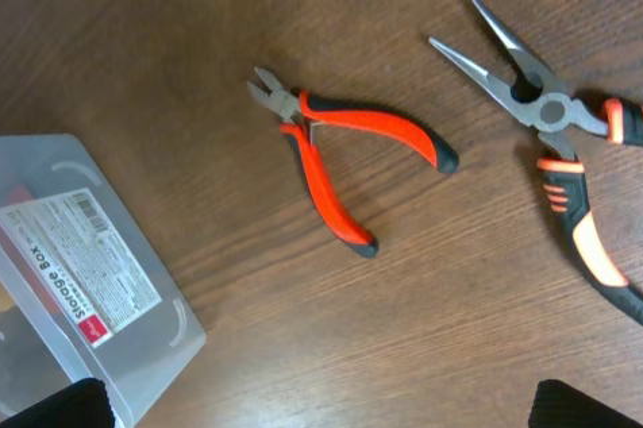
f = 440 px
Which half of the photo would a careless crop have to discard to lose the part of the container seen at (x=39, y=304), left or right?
left
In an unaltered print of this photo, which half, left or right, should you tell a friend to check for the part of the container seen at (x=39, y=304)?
left
